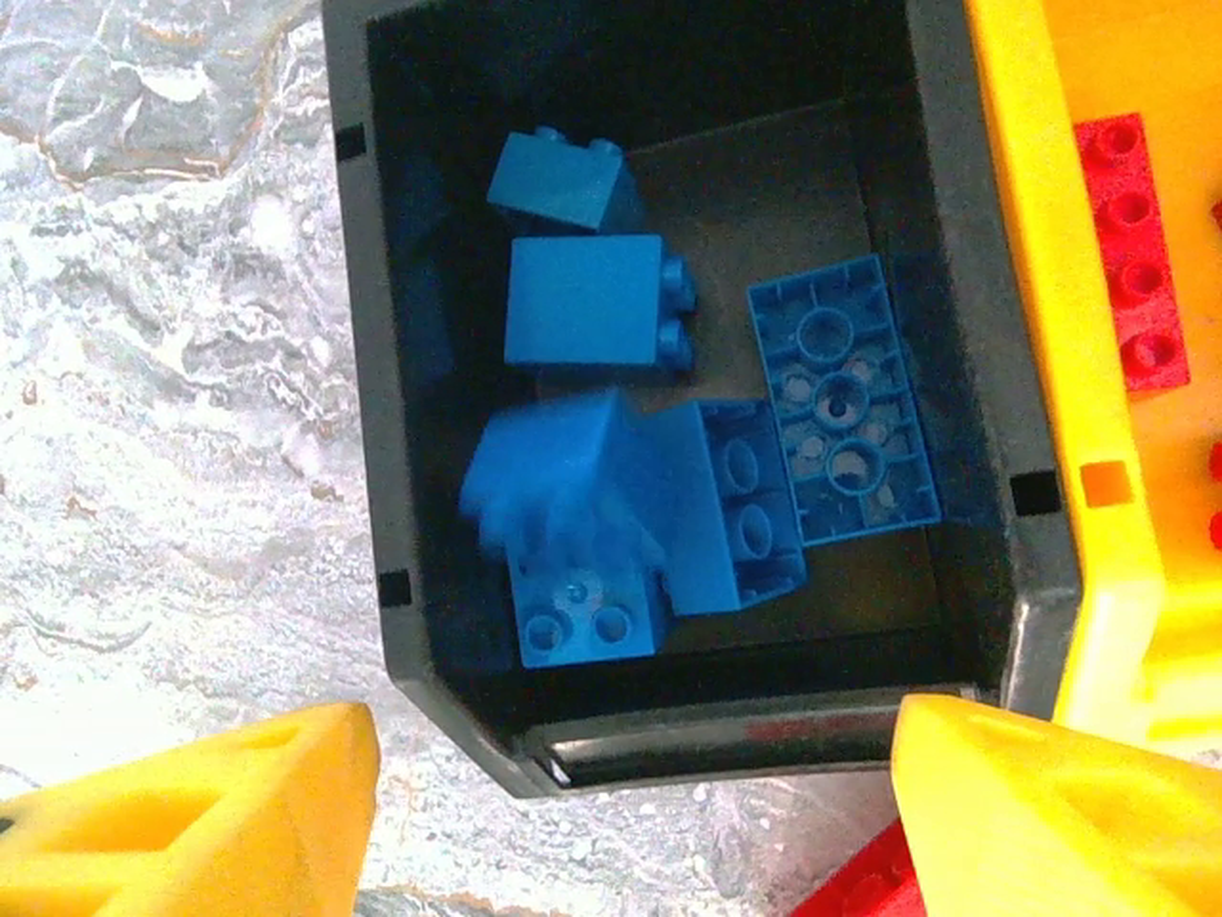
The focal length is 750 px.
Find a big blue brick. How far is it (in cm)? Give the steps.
Position in the image: (732, 545)
Edge pixels: (714, 403), (739, 607)
Apparent size = sqrt((739 - 714)^2 + (607 - 403)^2) = 206 px
Real size: about 4.7 cm
Distance from the camera = focal length * real size / apparent size = 750 * 4.7 / 206 = 17.1 cm
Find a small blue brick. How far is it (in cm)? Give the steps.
Position in the image: (562, 190)
Edge pixels: (493, 180), (632, 180)
Apparent size = 632 - 493 = 139 px
Real size: about 3.5 cm
Distance from the camera = focal length * real size / apparent size = 750 * 3.5 / 139 = 18.9 cm
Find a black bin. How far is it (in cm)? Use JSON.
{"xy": [799, 134], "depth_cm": 20.4}
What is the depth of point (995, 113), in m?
0.123
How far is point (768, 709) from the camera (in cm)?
15.7
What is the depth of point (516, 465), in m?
0.156
